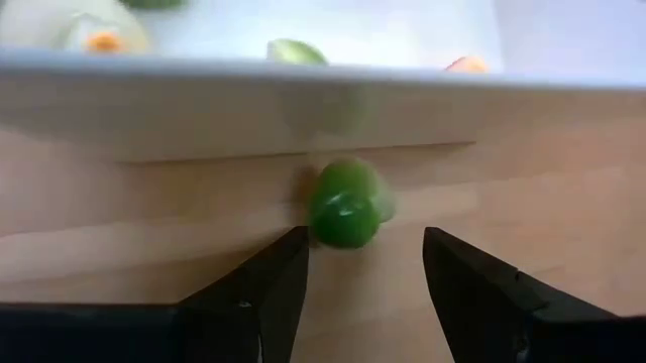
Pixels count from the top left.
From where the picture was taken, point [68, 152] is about 9.0 cm away.
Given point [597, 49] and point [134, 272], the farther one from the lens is point [597, 49].
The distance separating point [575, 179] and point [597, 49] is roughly 8.1 cm.
